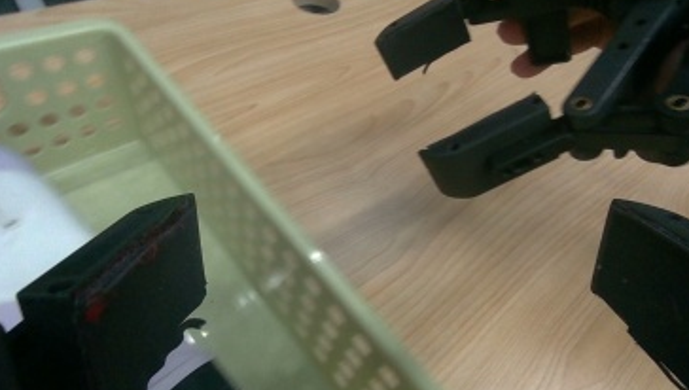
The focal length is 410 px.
need distance the spot at pixel column 625, row 180 to the bare tabletop at column 356, row 171
(in m) Answer: 0.231 meters
If I'm looking through this camera, how far away is the glove at column 2, row 228? (in m) Answer: 0.159 meters
Depth of the basket at column 243, row 228 from the viewer? (in m) Answer: 0.202 meters
Would you say the spot at pixel column 245, row 50 or the bare tabletop at column 356, row 171 is farther from the camera? Answer: the spot at pixel column 245, row 50
What's the camera depth reading for the spot at pixel column 207, row 300? (in m) Answer: 0.225 meters
How far off is the spot at pixel column 625, row 180 from whoever took this picture? (in m) Answer: 0.336 meters
please estimate depth for the spot at pixel column 576, row 298
(in m) Answer: 0.260 meters
